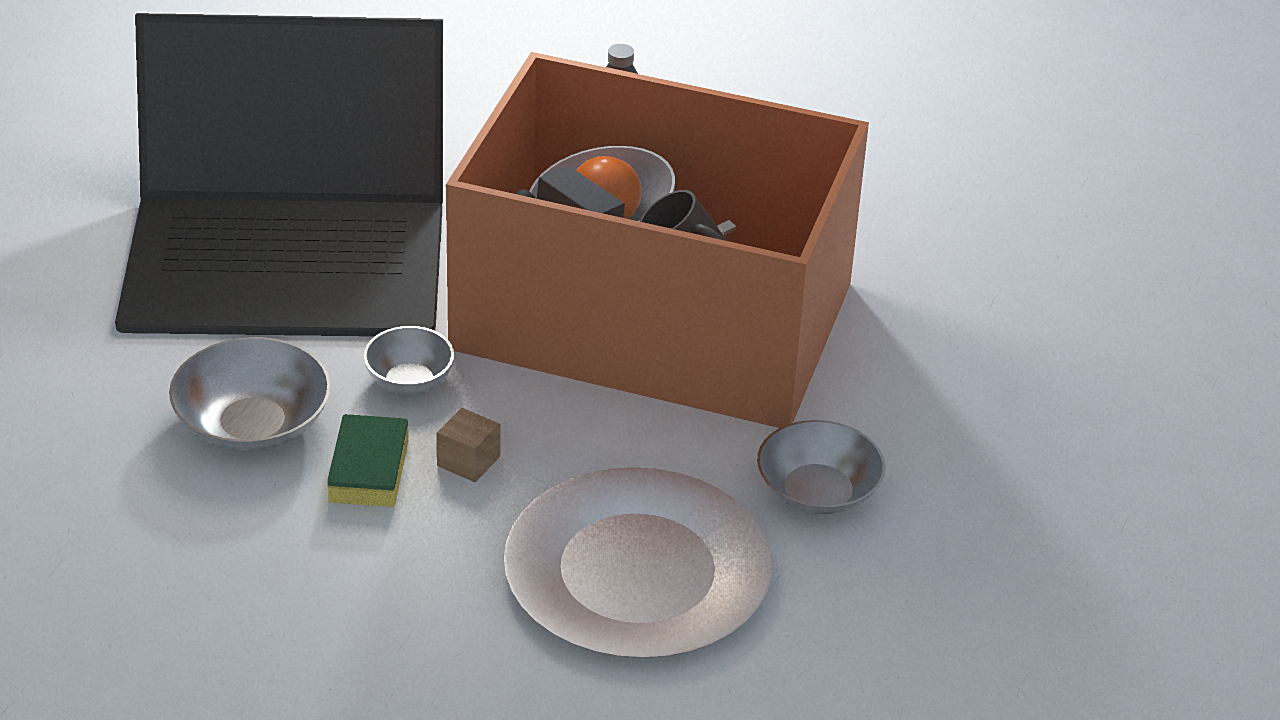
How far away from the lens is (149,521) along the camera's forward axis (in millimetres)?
2543

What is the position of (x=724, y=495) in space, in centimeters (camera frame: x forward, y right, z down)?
(257.9, 8.5, 13.6)

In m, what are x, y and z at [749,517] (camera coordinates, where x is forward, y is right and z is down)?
(2.556, 0.109, 0.156)

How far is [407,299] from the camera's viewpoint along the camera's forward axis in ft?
9.197

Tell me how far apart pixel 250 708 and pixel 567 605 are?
31.7 centimetres

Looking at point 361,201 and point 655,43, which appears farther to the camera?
point 655,43

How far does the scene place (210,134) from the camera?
2.907m

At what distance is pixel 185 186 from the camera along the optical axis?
292.2 cm

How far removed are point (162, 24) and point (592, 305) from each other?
0.618 meters

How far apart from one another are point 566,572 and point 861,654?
0.298 metres

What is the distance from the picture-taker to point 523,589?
2.470 metres

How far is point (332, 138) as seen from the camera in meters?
2.914

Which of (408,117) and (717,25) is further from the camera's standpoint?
(717,25)

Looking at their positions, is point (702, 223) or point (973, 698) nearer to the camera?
point (973, 698)

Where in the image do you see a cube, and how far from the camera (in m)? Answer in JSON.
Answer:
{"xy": [468, 444], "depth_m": 2.577}

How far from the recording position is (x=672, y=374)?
2683 mm

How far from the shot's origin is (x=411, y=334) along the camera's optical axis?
2.732m

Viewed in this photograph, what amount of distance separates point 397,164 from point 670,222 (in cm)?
40.3
